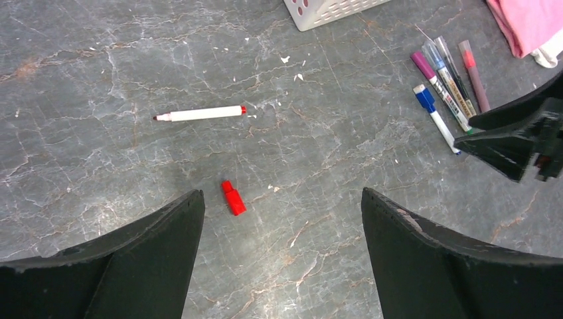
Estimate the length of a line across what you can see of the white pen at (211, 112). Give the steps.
Actual size ≈ 8.6 cm
Opposite edges: (153, 118), (246, 109)
Apparent size = √((246 - 153)² + (118 - 109)²) = 93 px
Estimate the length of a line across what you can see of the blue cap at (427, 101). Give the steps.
Actual size ≈ 3.9 cm
Opposite edges: (417, 86), (433, 111)
Apparent size = √((433 - 417)² + (111 - 86)²) = 30 px
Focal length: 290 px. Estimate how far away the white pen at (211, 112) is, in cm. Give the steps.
Distance from the camera = focal length × actual size / apparent size = 290 × 8.6 / 93 = 26.8 cm
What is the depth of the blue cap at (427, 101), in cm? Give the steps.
Distance from the camera = focal length × actual size / apparent size = 290 × 3.9 / 30 = 37.7 cm
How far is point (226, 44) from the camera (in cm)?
29.6
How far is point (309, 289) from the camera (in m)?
0.301
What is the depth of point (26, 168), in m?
0.227
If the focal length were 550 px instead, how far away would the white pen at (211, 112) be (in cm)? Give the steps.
Distance from the camera = focal length × actual size / apparent size = 550 × 8.6 / 93 = 50.9 cm
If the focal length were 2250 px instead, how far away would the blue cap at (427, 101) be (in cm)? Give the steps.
Distance from the camera = focal length × actual size / apparent size = 2250 × 3.9 / 30 = 292.5 cm
